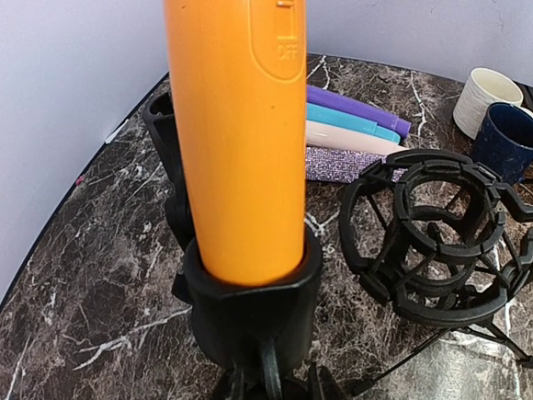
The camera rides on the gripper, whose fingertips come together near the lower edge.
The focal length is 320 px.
Relative to where the gripper currently aims, the clip at pixel (250, 304) lies 0.7 cm to the left and 3.4 cm up.
